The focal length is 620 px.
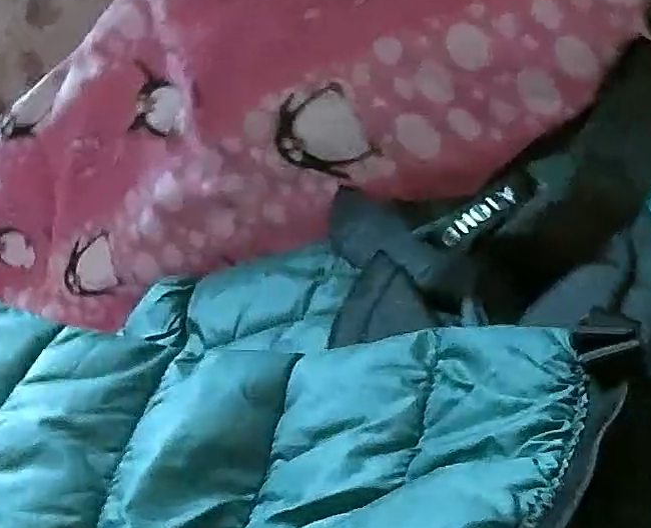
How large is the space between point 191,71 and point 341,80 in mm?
86

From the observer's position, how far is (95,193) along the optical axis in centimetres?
39.2

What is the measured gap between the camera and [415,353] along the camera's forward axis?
6.10 inches

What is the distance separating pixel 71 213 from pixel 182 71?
13.7 cm

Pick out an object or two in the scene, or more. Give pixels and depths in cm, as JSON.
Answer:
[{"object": "sleeve cuff", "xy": [500, 438], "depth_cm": 11.8}]

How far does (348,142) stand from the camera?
0.31 meters

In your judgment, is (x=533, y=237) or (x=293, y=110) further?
(x=293, y=110)

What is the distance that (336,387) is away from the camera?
160mm

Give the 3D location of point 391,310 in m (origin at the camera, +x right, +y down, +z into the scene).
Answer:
(0.024, 0.017, 0.226)

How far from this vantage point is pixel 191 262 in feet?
1.22

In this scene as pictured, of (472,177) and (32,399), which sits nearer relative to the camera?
(32,399)

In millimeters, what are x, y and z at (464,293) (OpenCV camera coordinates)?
(49, 10, 218)

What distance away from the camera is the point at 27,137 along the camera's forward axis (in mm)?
390

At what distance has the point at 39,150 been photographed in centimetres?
39.3

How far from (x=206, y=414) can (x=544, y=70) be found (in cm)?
20.4

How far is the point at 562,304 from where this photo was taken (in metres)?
0.18

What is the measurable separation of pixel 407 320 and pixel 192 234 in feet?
0.61

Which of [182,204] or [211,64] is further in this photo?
[182,204]
